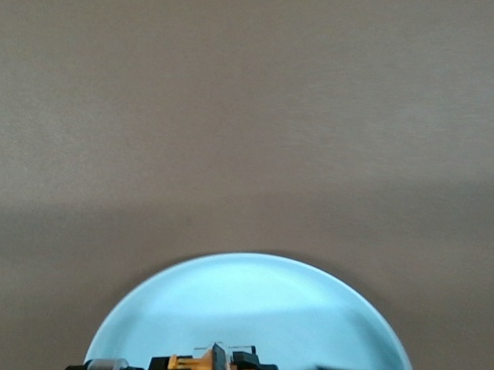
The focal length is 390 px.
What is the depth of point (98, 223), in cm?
22.0
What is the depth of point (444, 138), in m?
0.201
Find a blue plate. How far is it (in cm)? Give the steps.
Position in the image: (273, 303)
Endpoints: (128, 295), (408, 360)
Span in pixels = sqrt((408 - 128)^2 + (360 - 295)^2) = 287 px
True span: about 15.0 cm
Depth = focal length * true span / span in pixels = 390 * 15.0 / 287 = 20.4 cm
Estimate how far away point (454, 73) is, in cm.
19.6
